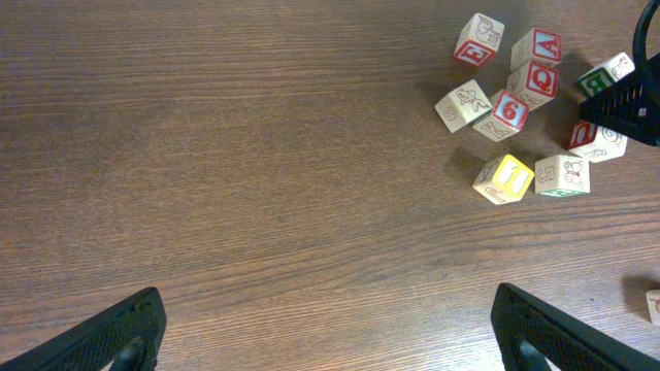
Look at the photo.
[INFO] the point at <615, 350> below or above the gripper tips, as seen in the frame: Below.
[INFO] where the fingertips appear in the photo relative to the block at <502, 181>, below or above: Below.
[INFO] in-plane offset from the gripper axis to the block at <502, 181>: 144 mm to the right, 47 mm down.
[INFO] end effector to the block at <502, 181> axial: 181 mm.
